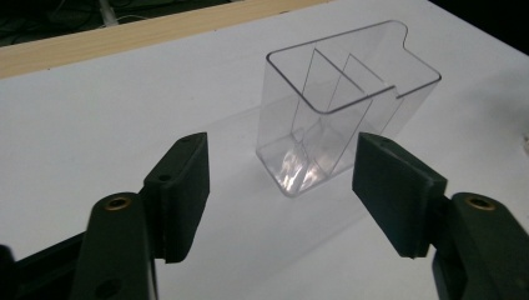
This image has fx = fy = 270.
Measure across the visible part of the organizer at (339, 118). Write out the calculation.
Actual size ≈ 15.2 cm
Edges: (256, 148), (404, 42)
Apparent size = √((404 − 256)² + (148 − 42)²) = 182 px
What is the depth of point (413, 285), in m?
0.196
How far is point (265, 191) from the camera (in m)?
0.229
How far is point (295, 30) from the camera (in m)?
0.382
